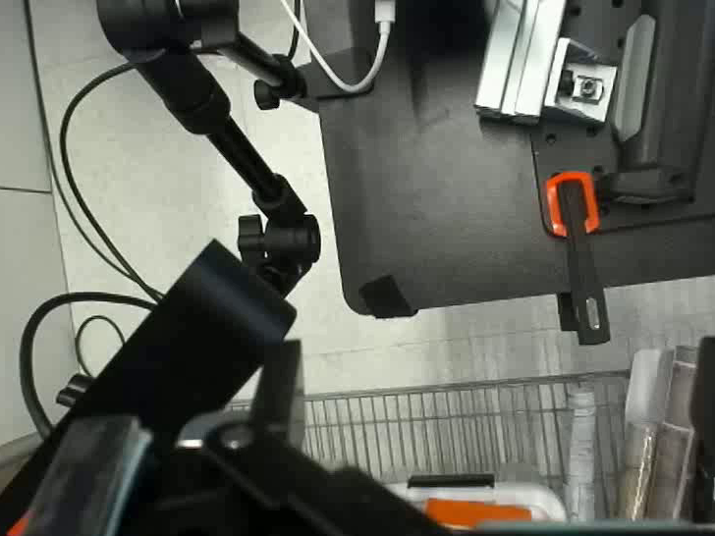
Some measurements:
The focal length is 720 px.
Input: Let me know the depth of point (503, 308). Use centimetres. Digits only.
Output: 123.8
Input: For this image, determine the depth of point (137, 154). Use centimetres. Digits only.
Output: 139.5
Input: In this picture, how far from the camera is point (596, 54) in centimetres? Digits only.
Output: 44.6
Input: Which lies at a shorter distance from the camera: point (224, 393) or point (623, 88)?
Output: point (224, 393)
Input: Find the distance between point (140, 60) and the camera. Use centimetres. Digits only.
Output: 33.7
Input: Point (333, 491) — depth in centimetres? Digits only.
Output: 9.1
